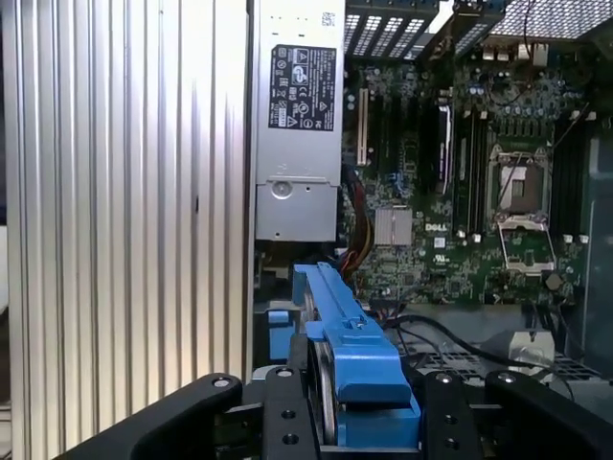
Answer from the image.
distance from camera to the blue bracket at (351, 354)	11 cm.
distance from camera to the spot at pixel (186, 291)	47 cm.
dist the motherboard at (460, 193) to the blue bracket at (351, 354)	40 cm.
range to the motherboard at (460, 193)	46 cm.
